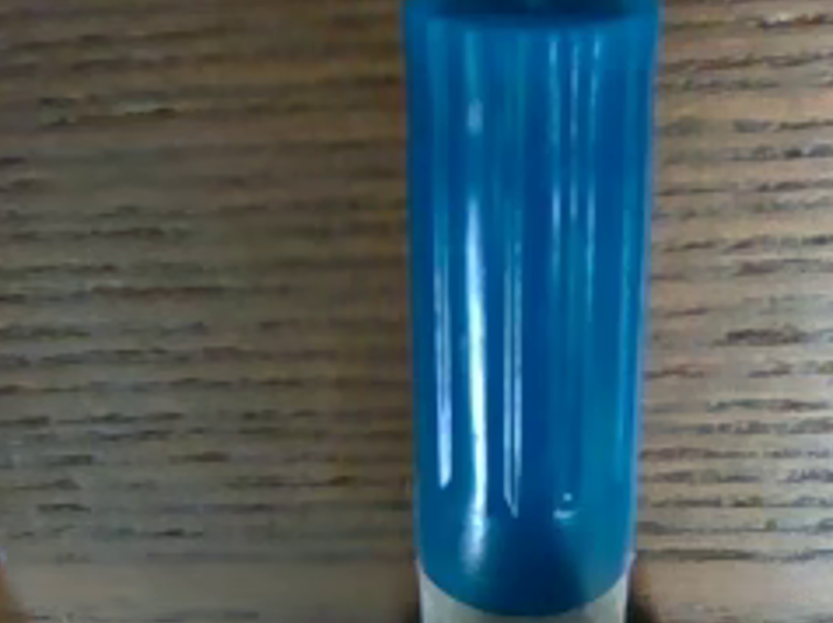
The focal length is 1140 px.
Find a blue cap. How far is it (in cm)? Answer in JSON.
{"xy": [526, 40], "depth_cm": 6.1}
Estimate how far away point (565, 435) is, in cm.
7.1
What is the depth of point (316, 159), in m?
0.077
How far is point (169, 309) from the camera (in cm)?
8.3
